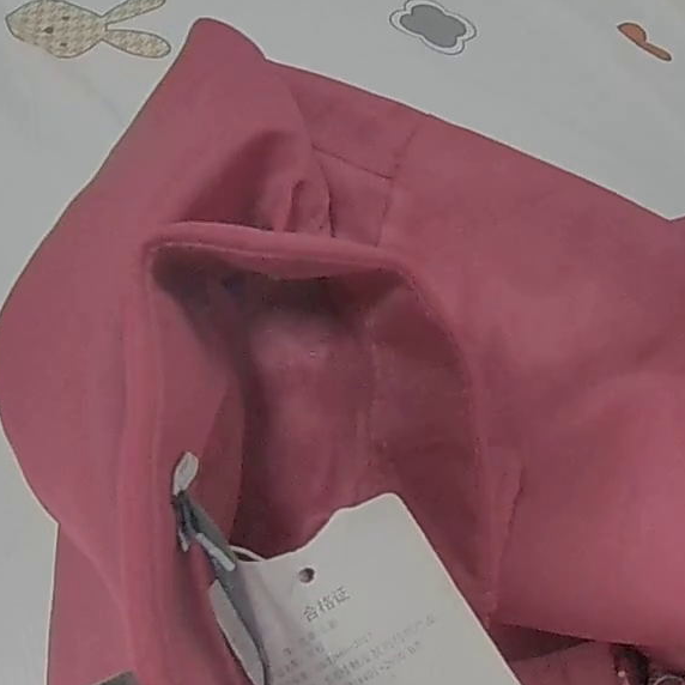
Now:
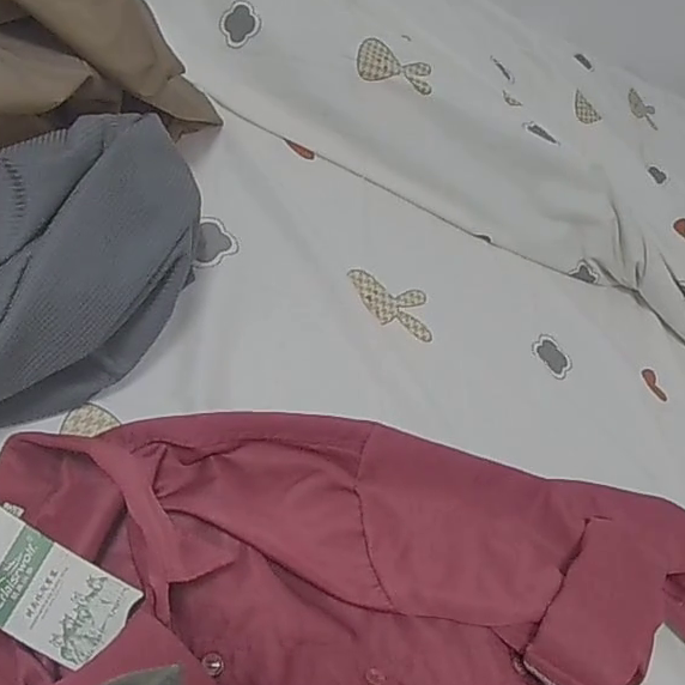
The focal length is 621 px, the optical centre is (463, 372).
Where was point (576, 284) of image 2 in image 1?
out of view
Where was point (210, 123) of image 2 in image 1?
out of view
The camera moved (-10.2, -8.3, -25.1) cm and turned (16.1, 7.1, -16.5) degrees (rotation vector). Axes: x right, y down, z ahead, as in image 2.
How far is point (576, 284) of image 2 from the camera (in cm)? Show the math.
Match in image 1: out of view, so can't triangulate
Depth ≈ 69.6 cm
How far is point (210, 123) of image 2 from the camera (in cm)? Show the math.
Match in image 1: out of view, so can't triangulate
Depth ≈ 50.0 cm
